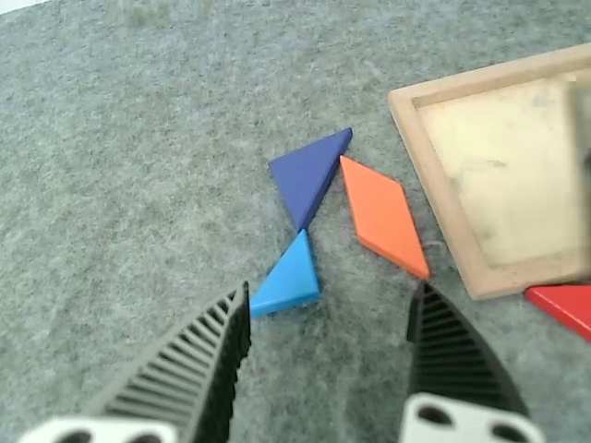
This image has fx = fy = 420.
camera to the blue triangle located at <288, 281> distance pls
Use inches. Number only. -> 7.1
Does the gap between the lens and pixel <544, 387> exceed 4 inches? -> yes
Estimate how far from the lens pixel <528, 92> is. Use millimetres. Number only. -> 219
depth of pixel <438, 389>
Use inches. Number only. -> 3.3
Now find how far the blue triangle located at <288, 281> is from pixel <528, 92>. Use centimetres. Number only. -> 16.1
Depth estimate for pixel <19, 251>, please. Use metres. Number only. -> 0.224
